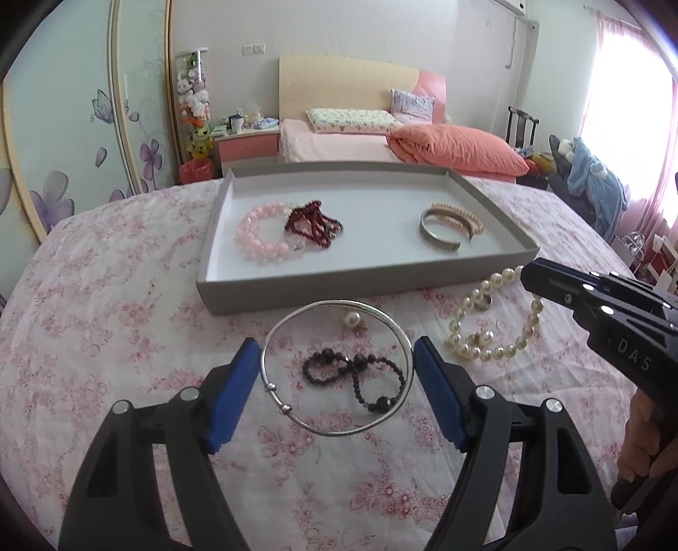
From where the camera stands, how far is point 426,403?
0.473 feet

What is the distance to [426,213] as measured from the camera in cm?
28.4

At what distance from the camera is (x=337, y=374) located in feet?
0.506

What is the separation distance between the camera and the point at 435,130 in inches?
43.60

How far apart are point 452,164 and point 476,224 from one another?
951mm

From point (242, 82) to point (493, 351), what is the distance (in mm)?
2237

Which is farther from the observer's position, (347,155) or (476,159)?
(347,155)

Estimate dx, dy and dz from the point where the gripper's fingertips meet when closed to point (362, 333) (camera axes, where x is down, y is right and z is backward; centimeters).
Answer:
(0.5, 1.7, -5.0)

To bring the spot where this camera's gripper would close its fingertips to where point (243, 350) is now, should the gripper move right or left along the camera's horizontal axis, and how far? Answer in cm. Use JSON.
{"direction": "left", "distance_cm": 4.0}

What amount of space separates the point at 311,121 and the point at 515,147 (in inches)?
78.04

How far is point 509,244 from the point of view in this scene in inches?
10.41

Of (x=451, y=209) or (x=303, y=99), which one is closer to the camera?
(x=451, y=209)

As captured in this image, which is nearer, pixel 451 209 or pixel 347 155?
pixel 451 209

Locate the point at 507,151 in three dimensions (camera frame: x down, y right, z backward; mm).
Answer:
(-673, 914, -1071)

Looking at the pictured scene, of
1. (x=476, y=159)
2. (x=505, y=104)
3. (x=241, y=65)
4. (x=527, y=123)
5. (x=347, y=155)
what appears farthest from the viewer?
(x=505, y=104)

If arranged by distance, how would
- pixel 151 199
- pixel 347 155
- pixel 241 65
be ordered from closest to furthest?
1. pixel 151 199
2. pixel 347 155
3. pixel 241 65

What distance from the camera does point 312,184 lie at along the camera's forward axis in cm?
32.6

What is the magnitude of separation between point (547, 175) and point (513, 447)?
243.6 cm

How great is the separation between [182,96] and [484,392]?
85.01 inches

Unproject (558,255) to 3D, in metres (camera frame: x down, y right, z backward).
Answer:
(-0.031, 0.324, -0.279)

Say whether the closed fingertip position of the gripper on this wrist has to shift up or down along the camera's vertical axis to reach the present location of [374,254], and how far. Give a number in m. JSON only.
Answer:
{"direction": "up", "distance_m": 0.055}

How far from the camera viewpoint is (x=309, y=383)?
15.1 centimetres

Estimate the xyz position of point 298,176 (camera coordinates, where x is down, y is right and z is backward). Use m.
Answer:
(-0.131, -0.052, -0.323)

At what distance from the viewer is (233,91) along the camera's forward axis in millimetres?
1541

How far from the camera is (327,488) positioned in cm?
10.5

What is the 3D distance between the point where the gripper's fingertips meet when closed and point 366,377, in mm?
43

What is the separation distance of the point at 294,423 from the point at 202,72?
2.137m
